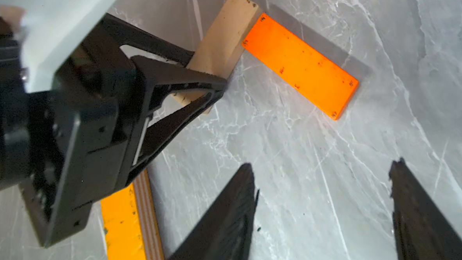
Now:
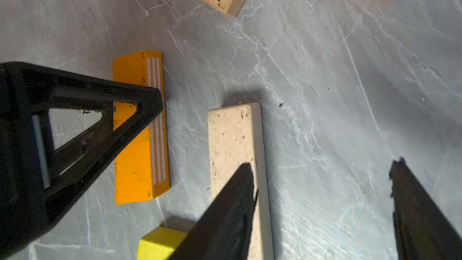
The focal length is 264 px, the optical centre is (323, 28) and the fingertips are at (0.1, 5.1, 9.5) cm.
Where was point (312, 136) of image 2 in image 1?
out of view
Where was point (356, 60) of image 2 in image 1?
[330, 186]
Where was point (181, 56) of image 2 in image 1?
[169, 171]
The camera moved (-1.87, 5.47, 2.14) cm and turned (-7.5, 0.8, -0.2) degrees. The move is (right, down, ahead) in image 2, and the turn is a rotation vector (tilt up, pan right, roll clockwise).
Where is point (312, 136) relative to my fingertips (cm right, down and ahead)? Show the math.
Same point in image 1: out of view, so can't triangulate
Depth by eye ≈ 16.0 cm
Right of the camera ≈ -0.7 cm
Down from the camera ≈ 6.2 cm
Offset = (right, down, depth) - fingertips = (-0.7, 6.2, 16.0) - (0.1, 5.1, 9.5) = (-0.8, 1.1, 6.5) cm
Would closing now pinch that exact spot? no
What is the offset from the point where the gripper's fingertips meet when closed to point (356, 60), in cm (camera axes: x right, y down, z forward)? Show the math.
Same point in image 1: (330, 186)
Lens distortion: small, but non-square pixels can throw off triangulation
Depth by eye ≈ 16.3 cm
Right of the camera = (x - centre x) · depth / focal length = (356 - 323) · 16.3 / 264 = 2.0 cm
Down from the camera = (y - centre y) · depth / focal length = (60 - 28) · 16.3 / 264 = 2.0 cm
Offset = (right, down, depth) - fingertips = (2.0, 2.0, 16.3) - (0.1, 5.1, 9.5) = (1.9, -3.1, 6.8) cm
Would closing now pinch that exact spot? no
